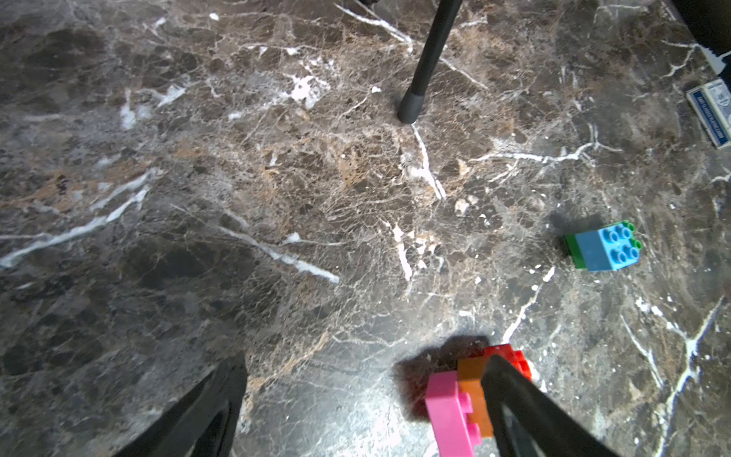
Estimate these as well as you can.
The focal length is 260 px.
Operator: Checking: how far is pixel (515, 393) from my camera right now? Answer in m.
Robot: 0.076 m from the camera.
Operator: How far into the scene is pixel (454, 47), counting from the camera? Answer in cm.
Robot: Roughly 26.9 cm.
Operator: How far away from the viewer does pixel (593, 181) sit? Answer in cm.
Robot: It's about 28.3 cm away.
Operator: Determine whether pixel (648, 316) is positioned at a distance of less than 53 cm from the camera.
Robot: Yes
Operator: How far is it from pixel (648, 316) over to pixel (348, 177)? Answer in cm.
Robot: Just about 33.1 cm.
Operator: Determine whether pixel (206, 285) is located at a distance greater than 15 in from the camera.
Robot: No
